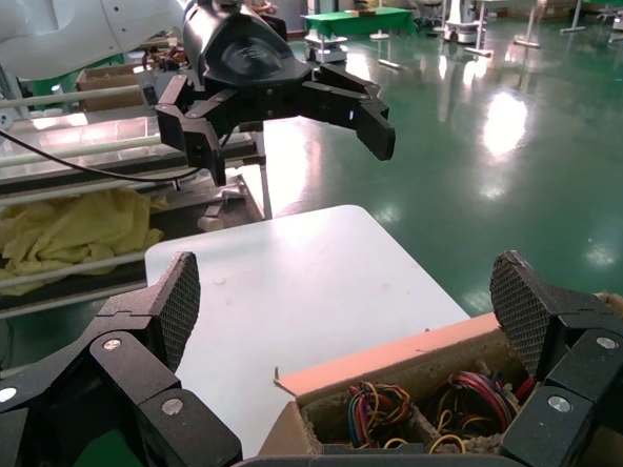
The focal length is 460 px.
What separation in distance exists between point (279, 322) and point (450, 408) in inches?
18.69

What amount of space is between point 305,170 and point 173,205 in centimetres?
136.5

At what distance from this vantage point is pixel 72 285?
5.046ft

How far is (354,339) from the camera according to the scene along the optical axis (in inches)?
32.36

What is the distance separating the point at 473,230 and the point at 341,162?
1.102 m

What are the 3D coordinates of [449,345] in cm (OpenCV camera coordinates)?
(13.6, 11.0, 44.6)

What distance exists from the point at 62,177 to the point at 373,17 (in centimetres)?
426.0

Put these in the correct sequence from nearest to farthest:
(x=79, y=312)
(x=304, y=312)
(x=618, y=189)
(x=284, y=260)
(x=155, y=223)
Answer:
1. (x=304, y=312)
2. (x=284, y=260)
3. (x=155, y=223)
4. (x=79, y=312)
5. (x=618, y=189)

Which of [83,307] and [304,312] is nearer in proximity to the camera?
[304,312]

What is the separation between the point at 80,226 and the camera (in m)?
1.525

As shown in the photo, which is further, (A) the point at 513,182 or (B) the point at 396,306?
(A) the point at 513,182

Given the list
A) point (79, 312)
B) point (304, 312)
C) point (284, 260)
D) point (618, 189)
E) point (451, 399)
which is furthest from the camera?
point (618, 189)

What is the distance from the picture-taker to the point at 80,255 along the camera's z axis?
152.4 centimetres

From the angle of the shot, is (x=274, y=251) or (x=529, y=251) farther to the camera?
(x=529, y=251)

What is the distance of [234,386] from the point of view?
0.750m

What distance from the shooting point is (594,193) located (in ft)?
8.870

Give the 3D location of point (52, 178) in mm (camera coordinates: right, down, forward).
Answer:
(-744, -158, 1314)

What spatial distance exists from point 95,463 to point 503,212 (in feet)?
7.382

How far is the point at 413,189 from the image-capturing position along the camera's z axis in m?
2.811

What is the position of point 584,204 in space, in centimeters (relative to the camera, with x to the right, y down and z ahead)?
(155.9, -16.4, 259.9)

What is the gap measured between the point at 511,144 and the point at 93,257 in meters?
2.932

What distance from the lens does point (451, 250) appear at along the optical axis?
2.275m

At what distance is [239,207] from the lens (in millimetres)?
1838
